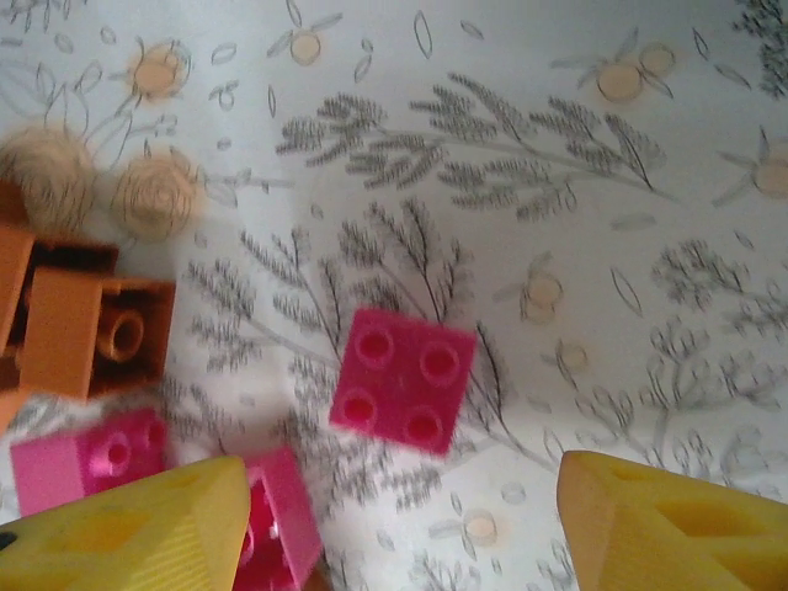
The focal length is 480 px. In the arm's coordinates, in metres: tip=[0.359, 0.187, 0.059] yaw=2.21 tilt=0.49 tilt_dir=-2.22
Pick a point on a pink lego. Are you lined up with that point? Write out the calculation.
Pink lego: at (406, 366)
Where the gripper would land: (416, 446)
Gap right in the picture ≈ -0.002 m
Gap up in the picture ≈ 0.019 m
Picture right, in the arm's axes = (cos(yaw), sin(yaw)) = (cos(2.21), sin(2.21)) = (-0.597, 0.803)
Picture up, in the arm's axes = (-sin(yaw), cos(yaw)) = (-0.803, -0.597)
Move = gap right × picture right + gap up × picture up = -0.002 × (-0.597, 0.803) + 0.019 × (-0.803, -0.597) = (-0.014, -0.013) m
Target = tip + move = (0.359, 0.187) + (-0.014, -0.013) = (0.345, 0.174) m
Distance to move = √((-0.014)² + (-0.013)²) = 0.019 m
Lined up (within 0.02 m)? 0.019 < 0.02, so yes
